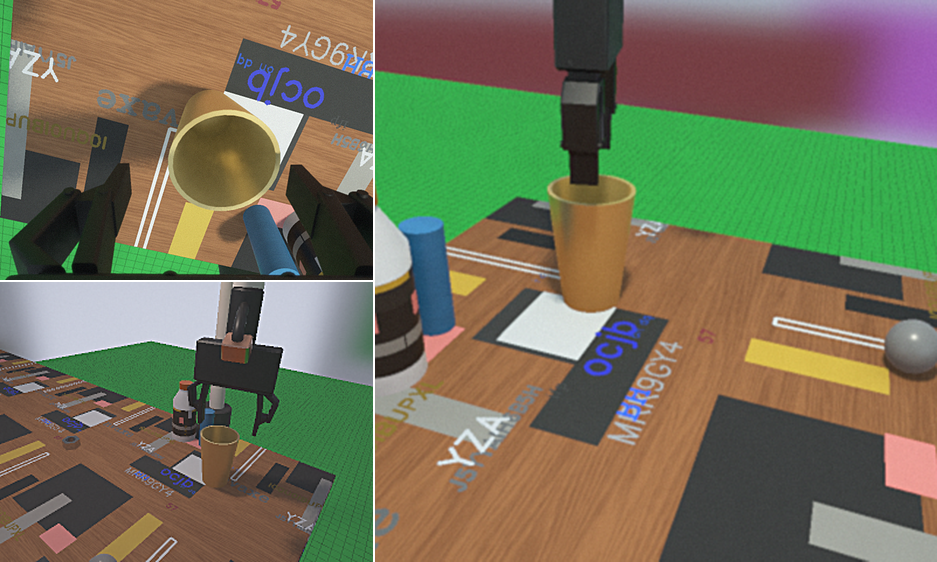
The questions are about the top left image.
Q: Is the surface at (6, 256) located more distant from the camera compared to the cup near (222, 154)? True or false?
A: True.
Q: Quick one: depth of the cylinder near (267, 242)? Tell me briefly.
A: 0.253 metres from the camera.
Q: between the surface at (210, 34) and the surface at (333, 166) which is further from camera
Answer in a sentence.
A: The more distant is the surface at (333, 166).
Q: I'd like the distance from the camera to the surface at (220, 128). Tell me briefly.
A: Looks like 0.266 metres.
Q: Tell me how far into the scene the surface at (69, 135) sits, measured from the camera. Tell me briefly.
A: Depth: 0.271 metres.
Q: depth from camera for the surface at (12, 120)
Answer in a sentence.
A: The depth is 0.264 metres.
